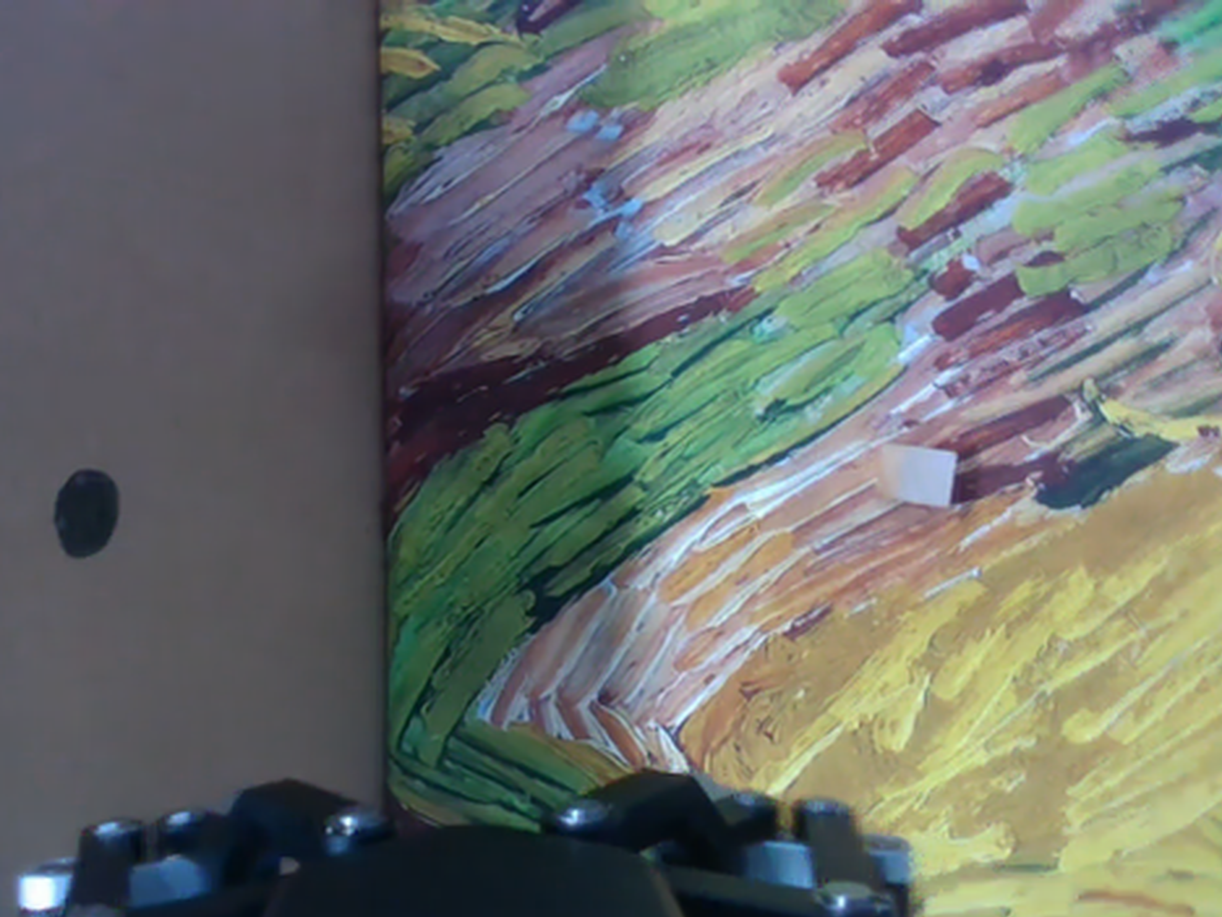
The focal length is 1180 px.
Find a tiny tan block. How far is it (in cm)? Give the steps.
Position in the image: (915, 468)
Endpoints: (881, 470), (950, 480)
Size in the image = sqrt((950 - 881)^2 + (480 - 470)^2) = 70 px
Actual size ≈ 2.3 cm
Depth = focal length * actual size / size in the image = 1180 * 2.3 / 70 = 38.8 cm
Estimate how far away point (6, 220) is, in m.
0.273
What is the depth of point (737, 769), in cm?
42.6
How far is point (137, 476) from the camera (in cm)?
31.0
